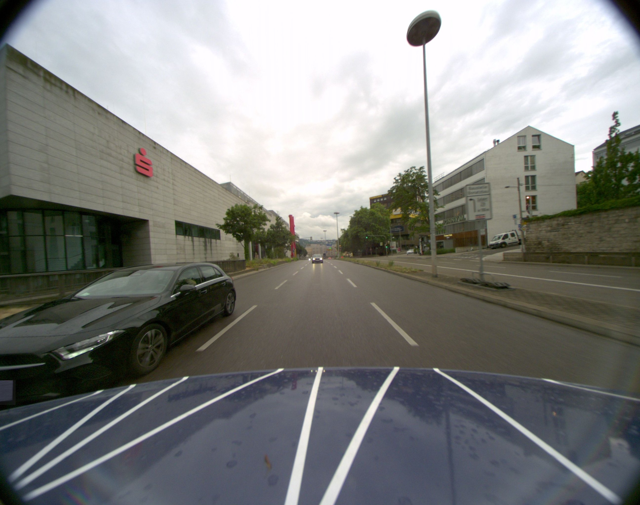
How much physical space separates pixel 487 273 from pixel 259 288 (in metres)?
12.1

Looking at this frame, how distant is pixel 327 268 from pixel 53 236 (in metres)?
19.3

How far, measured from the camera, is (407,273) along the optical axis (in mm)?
13096

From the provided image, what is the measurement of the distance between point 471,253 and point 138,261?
36896 mm

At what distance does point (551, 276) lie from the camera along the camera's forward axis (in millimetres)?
10241

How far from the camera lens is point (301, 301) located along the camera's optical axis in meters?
7.50

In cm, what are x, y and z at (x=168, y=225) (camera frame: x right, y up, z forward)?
(-1497, 293, 2195)

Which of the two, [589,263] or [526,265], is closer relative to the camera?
[589,263]

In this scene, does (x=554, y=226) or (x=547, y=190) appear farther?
(x=547, y=190)

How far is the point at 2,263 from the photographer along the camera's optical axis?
13.6 metres

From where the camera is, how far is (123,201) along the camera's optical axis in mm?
17046

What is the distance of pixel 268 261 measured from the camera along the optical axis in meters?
24.8

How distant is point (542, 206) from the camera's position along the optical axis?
122ft

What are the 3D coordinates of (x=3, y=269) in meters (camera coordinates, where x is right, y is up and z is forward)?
(-19.25, -0.89, 13.59)

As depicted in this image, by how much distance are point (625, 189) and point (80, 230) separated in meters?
42.5

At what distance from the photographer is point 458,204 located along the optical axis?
4570cm

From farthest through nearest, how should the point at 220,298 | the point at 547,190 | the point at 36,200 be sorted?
the point at 547,190, the point at 36,200, the point at 220,298

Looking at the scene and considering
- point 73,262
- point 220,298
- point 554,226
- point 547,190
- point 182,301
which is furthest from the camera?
point 547,190

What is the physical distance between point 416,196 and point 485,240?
18.1m

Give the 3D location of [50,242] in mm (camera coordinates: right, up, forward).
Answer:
(-18072, 815, 15001)

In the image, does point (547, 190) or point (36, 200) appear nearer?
point (36, 200)

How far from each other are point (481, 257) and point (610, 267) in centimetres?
1170

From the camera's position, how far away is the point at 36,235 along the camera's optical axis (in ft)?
48.8
